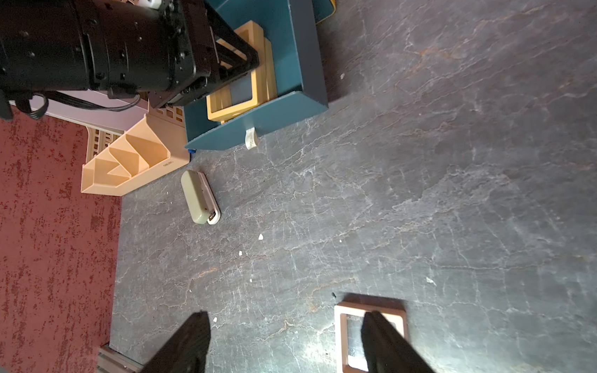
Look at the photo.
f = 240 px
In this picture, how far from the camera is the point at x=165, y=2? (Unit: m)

0.173 metres.

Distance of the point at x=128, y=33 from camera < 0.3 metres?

Yes.

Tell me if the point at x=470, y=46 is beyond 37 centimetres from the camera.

No.

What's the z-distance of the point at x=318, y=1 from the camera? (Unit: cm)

Estimated at 31.9 centimetres.

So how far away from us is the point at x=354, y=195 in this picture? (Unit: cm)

29.2 centimetres, roughly.

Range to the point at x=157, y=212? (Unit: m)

Somewhere near 0.524 metres.

